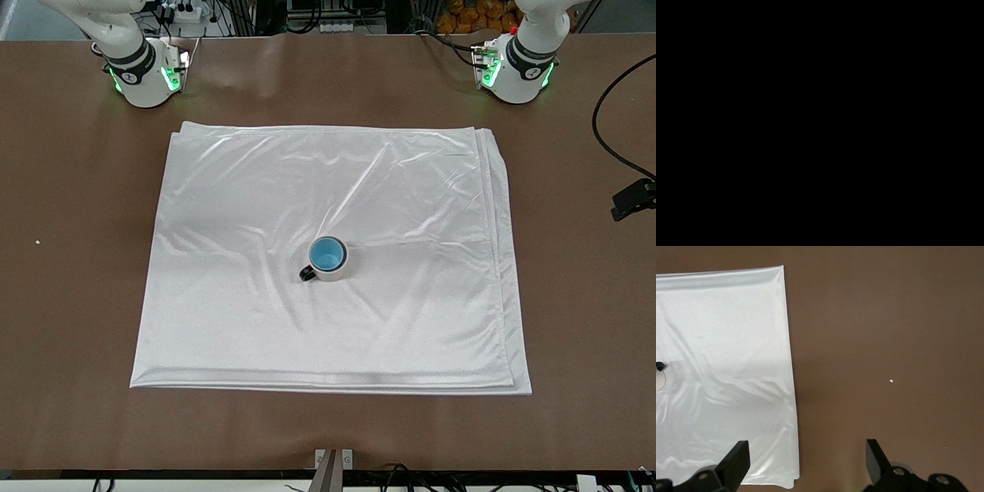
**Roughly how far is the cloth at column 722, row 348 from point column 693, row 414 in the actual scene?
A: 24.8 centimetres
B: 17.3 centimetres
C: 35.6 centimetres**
A

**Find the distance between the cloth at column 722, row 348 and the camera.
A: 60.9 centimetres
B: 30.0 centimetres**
A

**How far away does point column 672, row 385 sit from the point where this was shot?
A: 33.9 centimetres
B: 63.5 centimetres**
B

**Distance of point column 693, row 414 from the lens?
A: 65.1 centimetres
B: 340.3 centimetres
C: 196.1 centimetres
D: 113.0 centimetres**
A

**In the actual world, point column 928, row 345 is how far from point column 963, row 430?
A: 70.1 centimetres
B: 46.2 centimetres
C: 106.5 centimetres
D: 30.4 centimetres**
D

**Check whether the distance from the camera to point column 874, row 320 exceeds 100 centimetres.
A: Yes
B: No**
B

